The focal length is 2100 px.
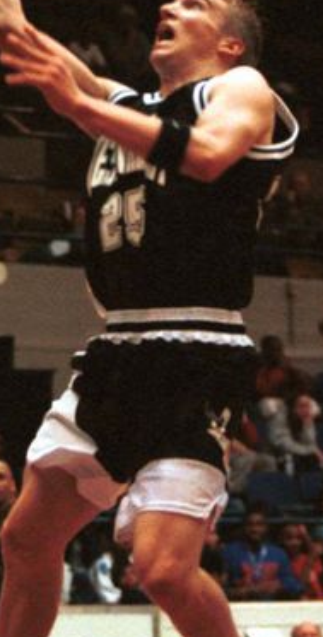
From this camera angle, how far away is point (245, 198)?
5.53 metres

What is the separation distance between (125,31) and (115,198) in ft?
56.0

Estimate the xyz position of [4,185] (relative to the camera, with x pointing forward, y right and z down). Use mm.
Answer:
(21508, -1610, -1365)

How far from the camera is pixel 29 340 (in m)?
20.0

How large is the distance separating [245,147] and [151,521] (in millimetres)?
974

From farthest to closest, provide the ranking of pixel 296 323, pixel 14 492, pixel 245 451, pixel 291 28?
1. pixel 291 28
2. pixel 296 323
3. pixel 245 451
4. pixel 14 492

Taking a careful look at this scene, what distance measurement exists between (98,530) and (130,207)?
10549 millimetres

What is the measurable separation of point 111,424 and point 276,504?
12.4 m

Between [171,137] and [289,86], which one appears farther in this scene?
[289,86]

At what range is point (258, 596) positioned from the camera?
14805mm

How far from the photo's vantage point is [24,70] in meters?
5.04

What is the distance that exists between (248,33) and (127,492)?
1.31m

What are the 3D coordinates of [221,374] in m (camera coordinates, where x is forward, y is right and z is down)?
(5.54, 0.16, 0.15)

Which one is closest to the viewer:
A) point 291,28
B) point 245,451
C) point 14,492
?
point 14,492

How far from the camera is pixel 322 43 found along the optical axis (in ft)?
83.2

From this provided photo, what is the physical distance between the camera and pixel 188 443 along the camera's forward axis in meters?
5.42

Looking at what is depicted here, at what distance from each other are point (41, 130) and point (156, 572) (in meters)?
17.4

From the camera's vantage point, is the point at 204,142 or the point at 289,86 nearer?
the point at 204,142

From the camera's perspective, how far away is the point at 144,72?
2216 cm

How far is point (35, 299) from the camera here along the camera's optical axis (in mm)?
20000

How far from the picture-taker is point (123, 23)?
22.4 metres

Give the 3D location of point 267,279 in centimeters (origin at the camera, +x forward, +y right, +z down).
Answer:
(2119, 107, -40)
